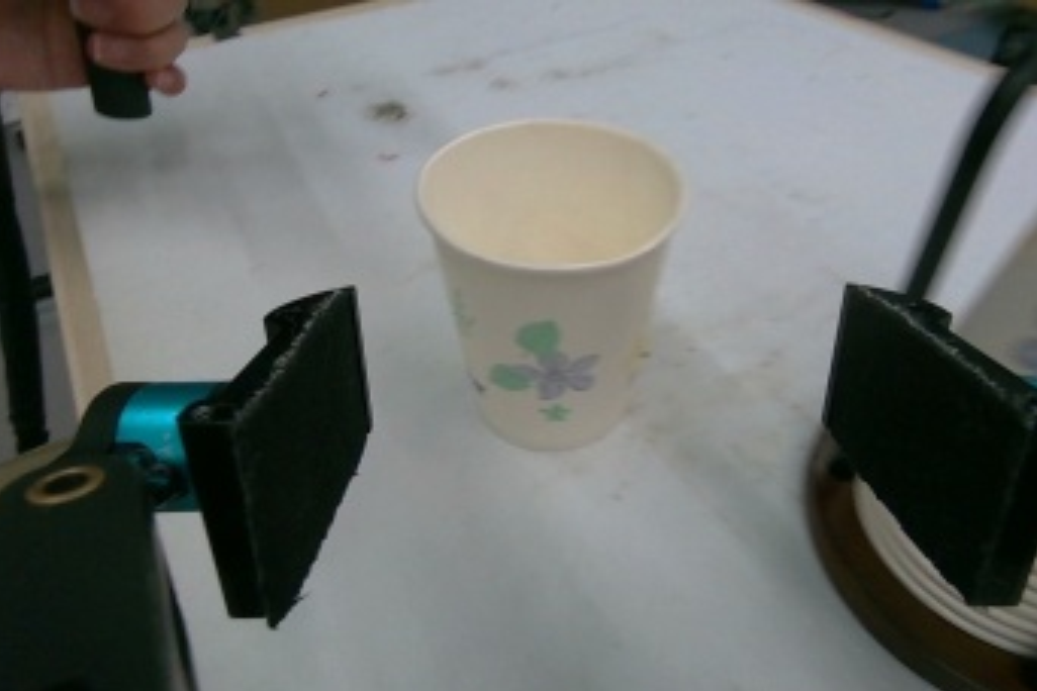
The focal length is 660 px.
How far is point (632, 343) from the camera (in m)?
0.189
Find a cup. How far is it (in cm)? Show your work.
Location: (547, 195)
Edges: (528, 122), (616, 421)
Size in pixels = √((616 - 528)² + (421 - 122)²) = 312 px
Real size ≈ 9.5 cm
Distance from the camera = focal length · real size / size in pixels = 660 · 9.5 / 312 = 20.1 cm
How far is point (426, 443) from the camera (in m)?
0.213
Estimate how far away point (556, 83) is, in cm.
41.3
